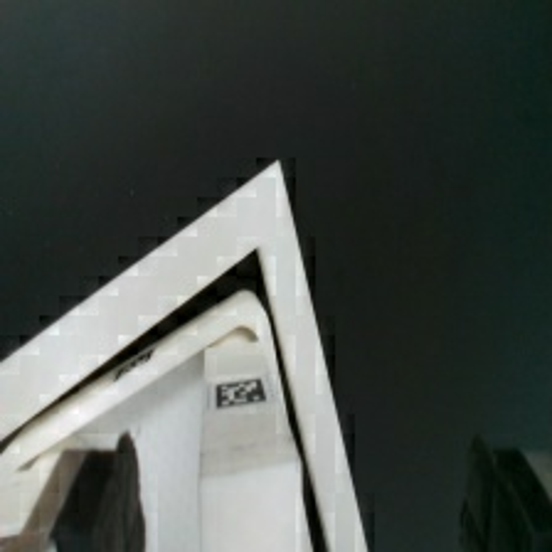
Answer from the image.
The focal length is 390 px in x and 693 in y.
| the point at (168, 341) depth estimate (metres) | 0.215 |
| the point at (60, 296) camera distance (metres) | 0.225 |
| line length the point at (188, 82) to the point at (385, 444) (metres) | 0.184 |
| the point at (205, 242) z-depth (metres) | 0.213 |
| depth difference (the point at (385, 444) farther than the point at (57, 186)) (metres) | 0.043 |
| the point at (75, 227) camera depth (metres) | 0.225 |
| the point at (188, 82) depth estimate (metres) | 0.232 |
| measured distance the point at (75, 227) to the point at (57, 186) (metres) | 0.016 |
